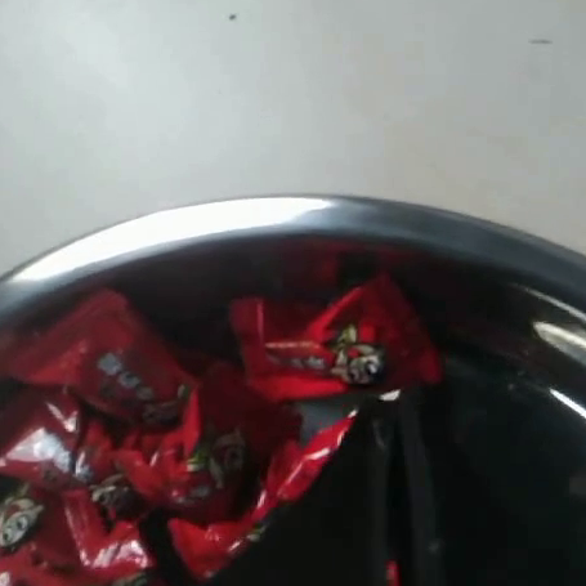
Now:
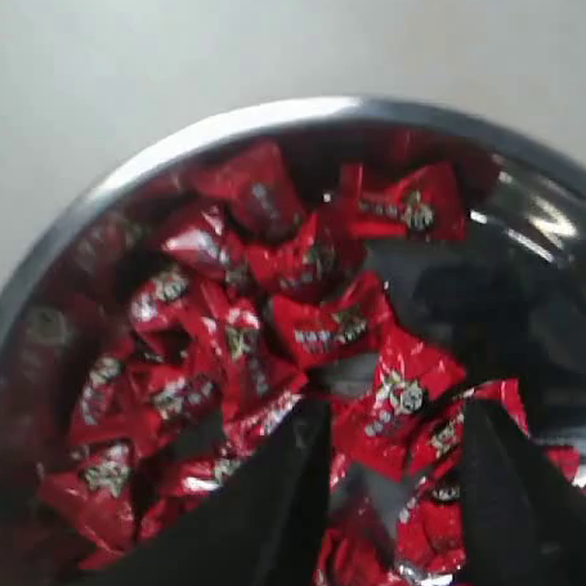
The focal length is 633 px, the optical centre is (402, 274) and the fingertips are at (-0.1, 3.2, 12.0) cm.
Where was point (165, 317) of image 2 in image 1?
[8, 575]
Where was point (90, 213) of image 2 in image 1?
out of view
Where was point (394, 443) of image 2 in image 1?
out of view
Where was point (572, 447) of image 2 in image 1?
out of view
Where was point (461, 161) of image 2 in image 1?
[408, 274]
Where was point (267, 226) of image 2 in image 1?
[140, 407]
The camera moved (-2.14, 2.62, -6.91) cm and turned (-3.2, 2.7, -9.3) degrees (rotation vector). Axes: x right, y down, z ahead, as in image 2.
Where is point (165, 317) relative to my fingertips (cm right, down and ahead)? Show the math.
Match in image 1: (8, 575)
Lens distortion: small
Without the rotation = (8, 575) rotated by (3.2, -2.7, 9.3) degrees = (-67, 472)
Shift in x = -67 - 165 = -232 px
Pixels from centre = -67 - 402 = -469 px
Depth = (focal length × move right - pixels from centre × move ahead) / shift = (633 × (-2.14) - (-469) × (-6.91)) / (-232) = (-1354.62 - 3240.79) / (-232) = -4595.41 / (-232) = 19.8 cm
Right of the camera = (x - centre x) × depth / focal length = (165 - 402) × 19.8 / 633 = -7.4 cm
Down from the camera = (y - centre y) × depth / focal length = (317 - 274) × 19.8 / 633 = 1.3 cm
Offset = (right, down, depth) - fingertips = (-7.4, 1.3, 19.8) - (-0.1, 3.2, 12.0) = (-7.3, -1.9, 7.8) cm
If I closed now, would that point be between the fingertips? no
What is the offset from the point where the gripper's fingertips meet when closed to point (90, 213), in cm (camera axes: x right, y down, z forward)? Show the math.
Match in image 1: out of view, so can't triangulate
Depth ≈ 18.7 cm
Right of the camera = (x - centre x) × depth / focal length = (90 - 402) × 18.7 / 633 = -9.2 cm
Down from the camera = (y - centre y) × depth / focal length = (213 - 274) × 18.7 / 633 = -1.8 cm
Offset = (right, down, depth) - fingertips = (-9.2, -1.8, 18.7) - (-0.1, 3.2, 12.0) = (-9.1, -5.0, 6.7) cm
If I closed now, would that point be between the fingertips? no
